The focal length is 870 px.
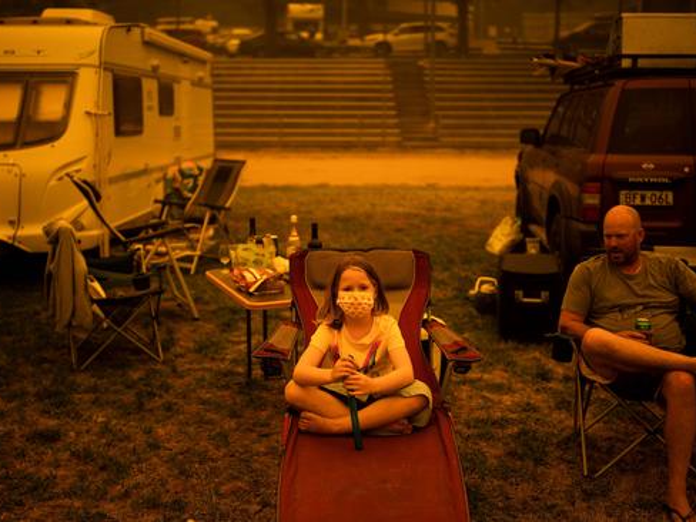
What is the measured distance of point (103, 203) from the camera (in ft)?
28.6

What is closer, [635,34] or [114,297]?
[114,297]

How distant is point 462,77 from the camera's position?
29503mm

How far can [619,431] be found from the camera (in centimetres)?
480

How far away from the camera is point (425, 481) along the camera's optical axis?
10.9 ft

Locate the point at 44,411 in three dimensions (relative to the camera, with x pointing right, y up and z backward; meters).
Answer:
(-1.81, -0.90, -5.18)

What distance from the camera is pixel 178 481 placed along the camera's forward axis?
426cm

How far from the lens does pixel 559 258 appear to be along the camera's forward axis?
7.01 meters

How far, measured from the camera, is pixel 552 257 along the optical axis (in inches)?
264

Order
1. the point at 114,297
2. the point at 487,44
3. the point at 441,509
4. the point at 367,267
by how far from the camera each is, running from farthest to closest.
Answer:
the point at 487,44 > the point at 114,297 > the point at 367,267 > the point at 441,509

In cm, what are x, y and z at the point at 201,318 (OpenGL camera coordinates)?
(-121, -48, -722)

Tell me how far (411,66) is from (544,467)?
91.6ft

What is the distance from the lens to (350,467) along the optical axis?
343 cm

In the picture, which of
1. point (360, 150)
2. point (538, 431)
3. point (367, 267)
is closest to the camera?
point (367, 267)

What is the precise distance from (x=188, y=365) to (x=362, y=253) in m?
1.98

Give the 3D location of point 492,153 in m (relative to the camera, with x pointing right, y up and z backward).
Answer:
(3.88, 2.88, -23.25)

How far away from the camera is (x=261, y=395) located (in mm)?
5431

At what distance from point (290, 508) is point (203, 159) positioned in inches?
418

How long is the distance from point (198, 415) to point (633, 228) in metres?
2.67

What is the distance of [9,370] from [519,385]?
11.3ft

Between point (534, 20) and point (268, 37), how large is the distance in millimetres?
19935

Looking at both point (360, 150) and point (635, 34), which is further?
point (360, 150)

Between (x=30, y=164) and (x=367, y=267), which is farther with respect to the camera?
(x=30, y=164)
